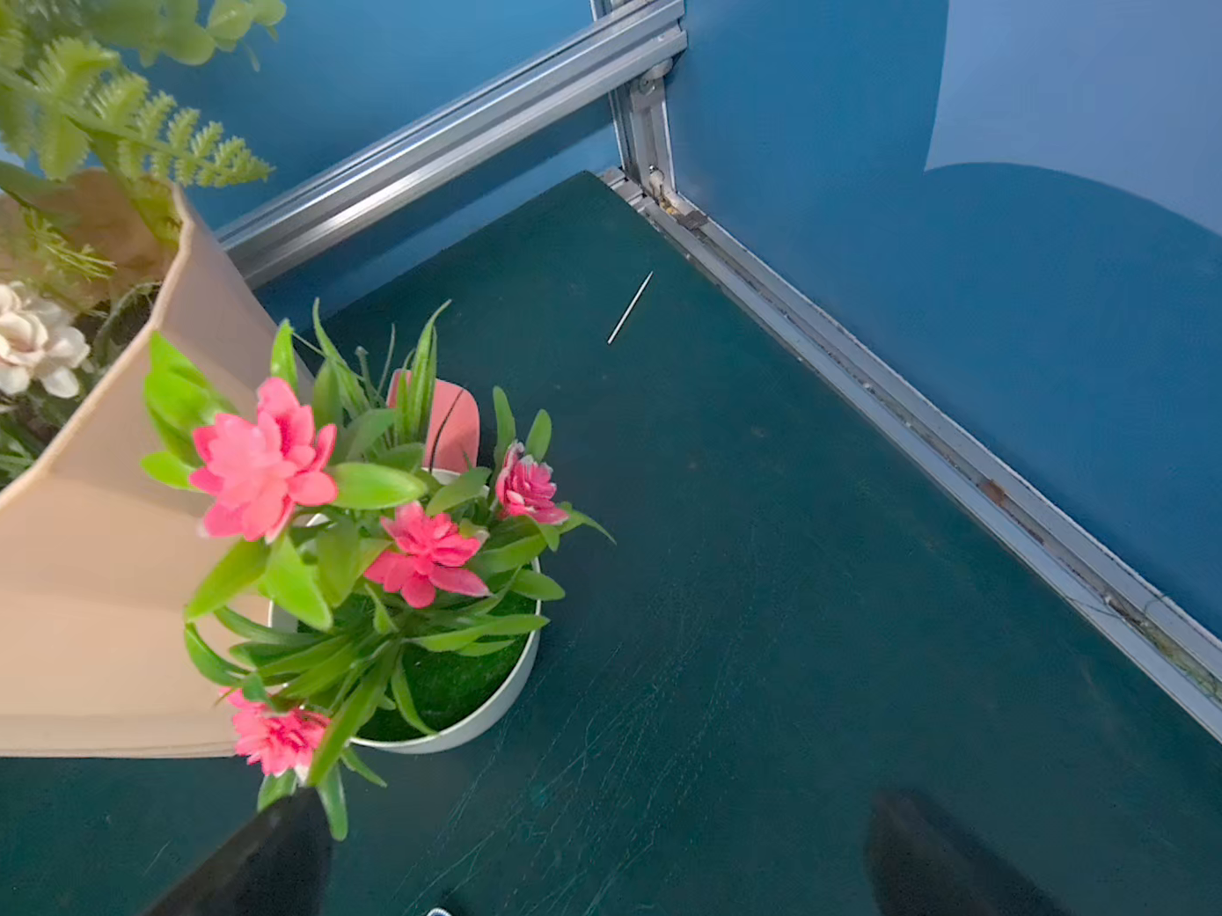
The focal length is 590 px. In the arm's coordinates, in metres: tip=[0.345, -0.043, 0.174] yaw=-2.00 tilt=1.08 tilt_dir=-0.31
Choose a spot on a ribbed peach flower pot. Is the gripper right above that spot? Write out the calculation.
Ribbed peach flower pot: pixel (17, 650)
Where the gripper would land: (689, 901)
Error right in the image ≈ -0.173 m
Error up in the image ≈ 0.051 m
Image right, in the arm's axes = (cos(yaw), sin(yaw)) = (cos(-2.00), sin(-2.00)) = (-0.416, -0.909)
Image up, in the arm's axes = (-sin(yaw), cos(yaw)) = (0.909, -0.416)
Move = error right × image right + error up × image up = -0.173 × (-0.416, -0.909) + 0.051 × (0.909, -0.416) = (0.118, 0.136) m
Goal = tip + move = (0.345, -0.043) + (0.118, 0.136) = (0.463, 0.093) m
Length of the move = √(0.118² + 0.136²) = 0.180 m
Lined up (within 0.02 m)? 0.180 ≥ 0.02, so no
